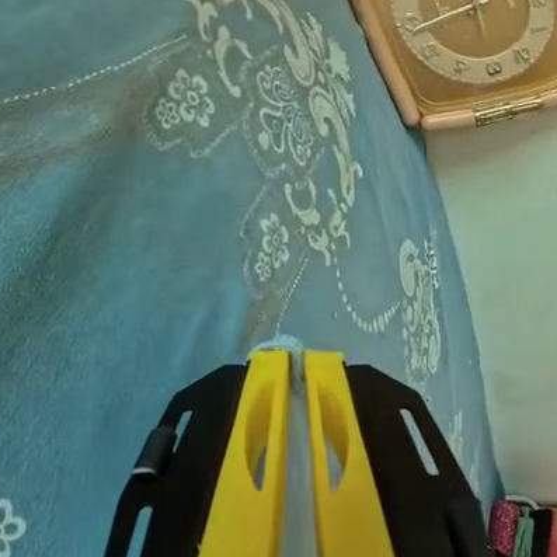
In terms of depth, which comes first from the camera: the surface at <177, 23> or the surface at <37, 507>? The surface at <37, 507>.
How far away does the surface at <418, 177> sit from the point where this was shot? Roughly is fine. Roughly 0.71 m.
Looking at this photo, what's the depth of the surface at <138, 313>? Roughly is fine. Roughly 0.19 m.
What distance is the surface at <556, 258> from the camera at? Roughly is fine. Roughly 0.85 m.
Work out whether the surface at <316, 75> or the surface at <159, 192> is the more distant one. The surface at <316, 75>.
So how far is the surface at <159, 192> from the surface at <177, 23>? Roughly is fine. Roughly 0.13 m.
